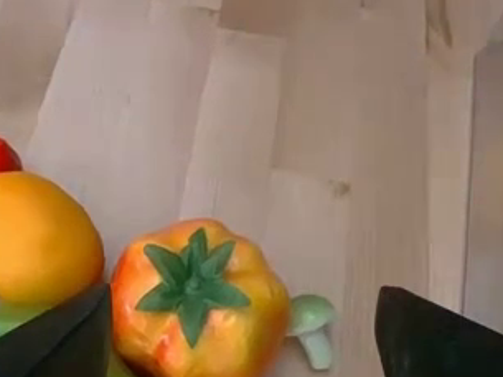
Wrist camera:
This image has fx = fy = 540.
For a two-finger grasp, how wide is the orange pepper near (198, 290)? 79 mm
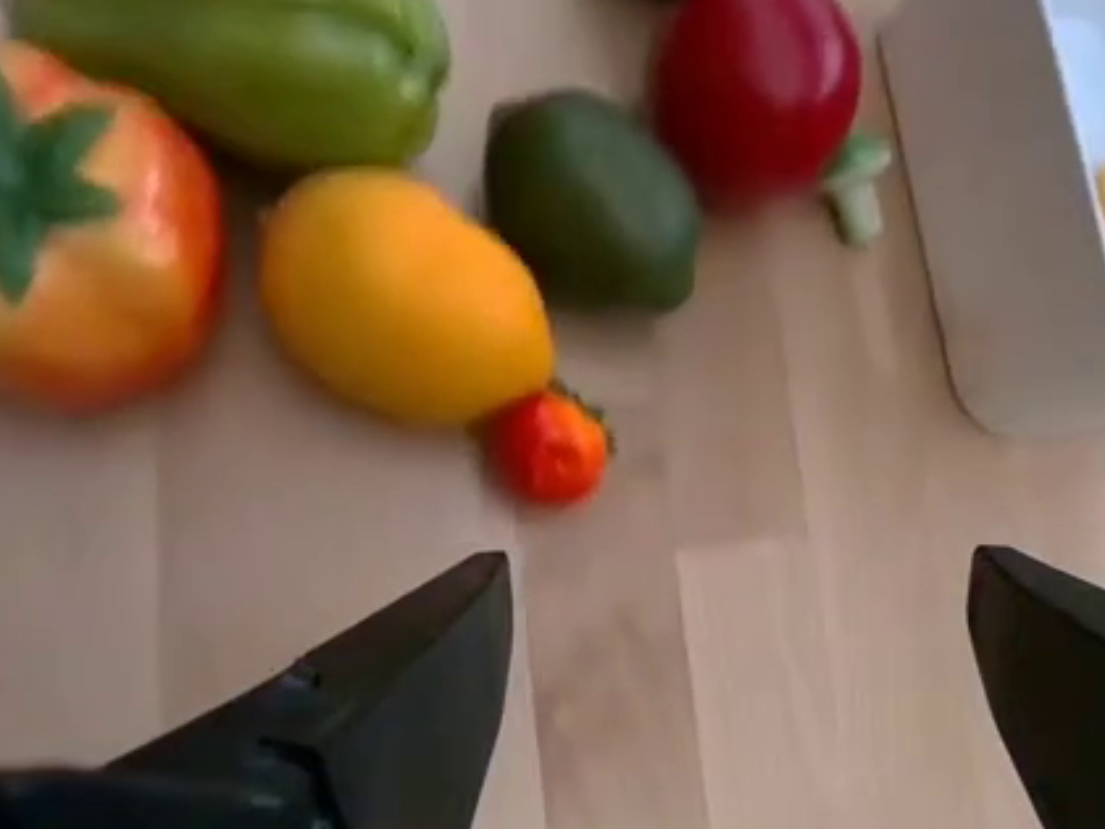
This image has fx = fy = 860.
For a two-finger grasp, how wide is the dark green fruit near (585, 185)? 59 mm
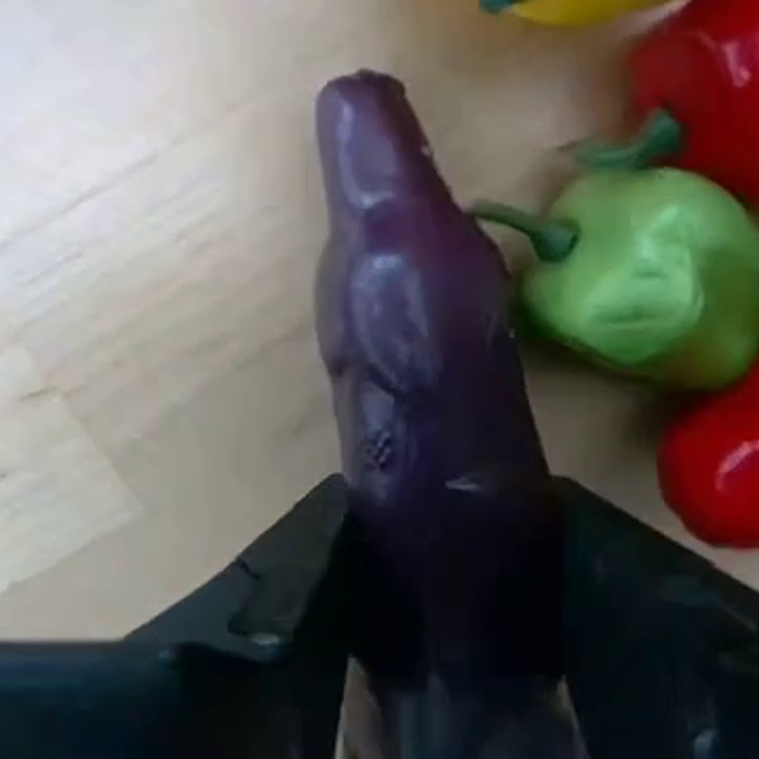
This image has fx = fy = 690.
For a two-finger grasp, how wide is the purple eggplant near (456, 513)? 24 mm
